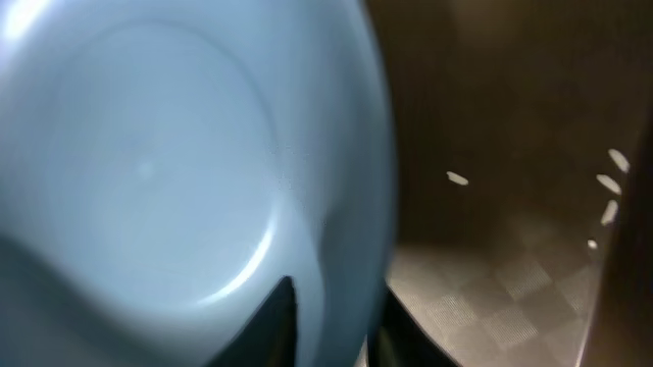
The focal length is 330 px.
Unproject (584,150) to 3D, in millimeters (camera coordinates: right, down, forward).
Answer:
(76, -9, 95)

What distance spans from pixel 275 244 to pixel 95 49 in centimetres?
10.6

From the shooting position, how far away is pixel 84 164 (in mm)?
138

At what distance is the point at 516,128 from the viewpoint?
0.099 m

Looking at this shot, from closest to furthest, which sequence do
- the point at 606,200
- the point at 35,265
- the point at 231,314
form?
the point at 606,200 → the point at 231,314 → the point at 35,265

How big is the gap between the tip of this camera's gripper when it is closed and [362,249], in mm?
24

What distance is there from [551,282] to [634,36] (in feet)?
0.239

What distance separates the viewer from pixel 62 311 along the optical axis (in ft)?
0.457

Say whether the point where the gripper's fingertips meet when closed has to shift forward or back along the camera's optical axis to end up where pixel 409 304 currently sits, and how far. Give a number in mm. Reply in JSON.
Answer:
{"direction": "forward", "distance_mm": 19}

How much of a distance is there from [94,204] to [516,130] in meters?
0.161

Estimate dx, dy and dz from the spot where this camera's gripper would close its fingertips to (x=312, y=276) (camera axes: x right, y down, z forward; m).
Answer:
(-0.003, -0.002, 0.019)

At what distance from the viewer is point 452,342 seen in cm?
11.1

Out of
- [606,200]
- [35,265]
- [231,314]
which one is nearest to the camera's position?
[606,200]

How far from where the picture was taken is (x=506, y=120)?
10.0cm

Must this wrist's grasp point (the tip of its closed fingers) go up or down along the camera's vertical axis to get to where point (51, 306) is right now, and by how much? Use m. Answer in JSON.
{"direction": "down", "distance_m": 0.018}

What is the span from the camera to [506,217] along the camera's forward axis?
0.336 feet

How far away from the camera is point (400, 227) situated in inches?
4.39

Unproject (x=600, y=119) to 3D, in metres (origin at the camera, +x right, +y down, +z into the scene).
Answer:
(0.079, -0.018, 0.093)

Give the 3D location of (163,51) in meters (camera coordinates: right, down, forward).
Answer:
(-0.059, -0.048, 0.122)

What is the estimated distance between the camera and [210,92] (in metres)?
0.119

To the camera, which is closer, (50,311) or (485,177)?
(485,177)

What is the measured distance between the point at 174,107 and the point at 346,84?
65mm

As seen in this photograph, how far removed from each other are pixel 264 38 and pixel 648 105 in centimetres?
11.4

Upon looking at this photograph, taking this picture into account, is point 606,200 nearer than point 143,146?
Yes

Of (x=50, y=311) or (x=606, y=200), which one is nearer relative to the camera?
(x=606, y=200)

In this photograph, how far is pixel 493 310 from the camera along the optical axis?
10.6cm

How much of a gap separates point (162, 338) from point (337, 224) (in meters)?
0.084
